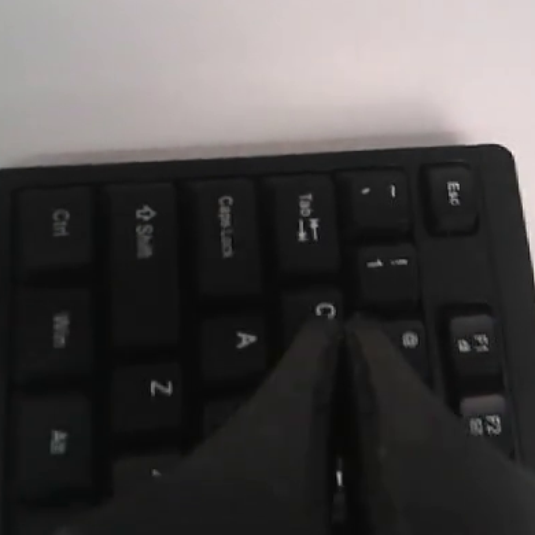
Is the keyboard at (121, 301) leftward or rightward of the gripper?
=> left
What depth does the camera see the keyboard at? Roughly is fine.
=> approx. 6 inches
